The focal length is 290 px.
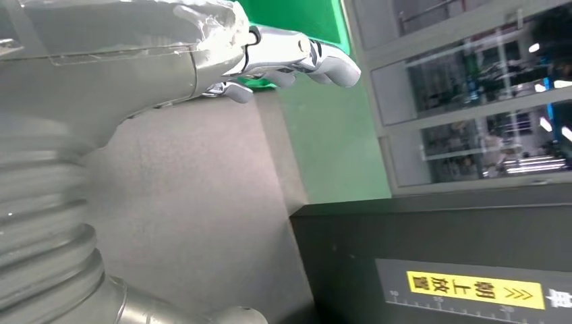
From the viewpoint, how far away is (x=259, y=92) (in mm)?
324

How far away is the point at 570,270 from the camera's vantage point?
193 mm

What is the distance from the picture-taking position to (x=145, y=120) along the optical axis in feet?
0.701
